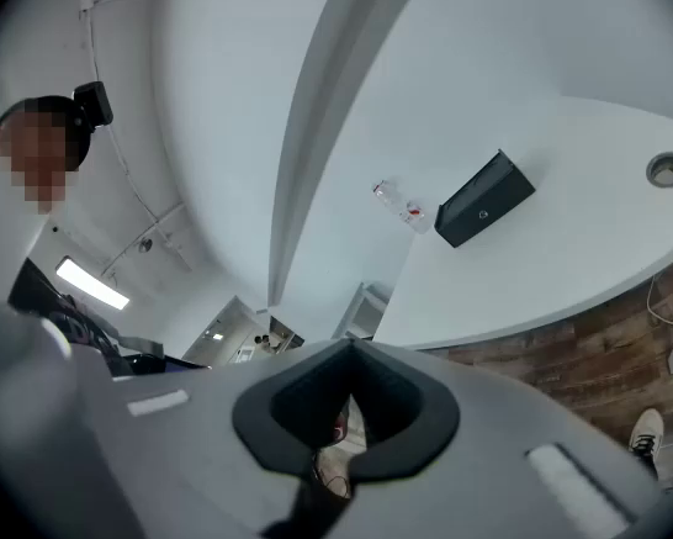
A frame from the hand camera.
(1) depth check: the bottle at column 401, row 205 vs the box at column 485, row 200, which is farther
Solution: The bottle.
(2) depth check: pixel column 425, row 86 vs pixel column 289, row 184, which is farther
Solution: Pixel column 289, row 184.
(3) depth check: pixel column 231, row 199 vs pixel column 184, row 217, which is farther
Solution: Pixel column 184, row 217.
